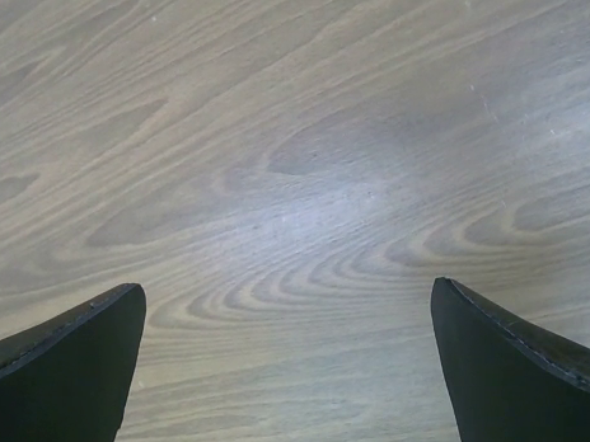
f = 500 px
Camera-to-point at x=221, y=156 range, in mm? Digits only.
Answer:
309
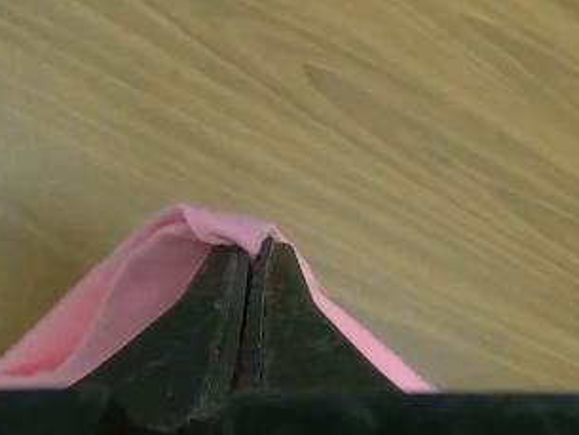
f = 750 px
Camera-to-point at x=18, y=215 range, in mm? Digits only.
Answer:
290
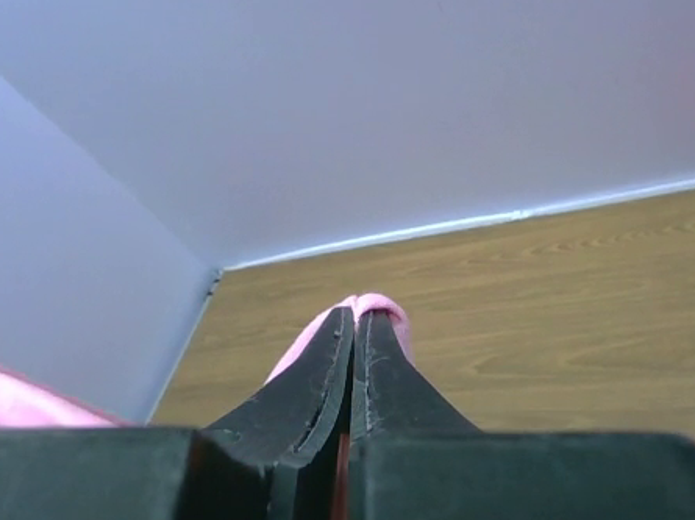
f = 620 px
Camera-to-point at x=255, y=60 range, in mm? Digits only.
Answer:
793
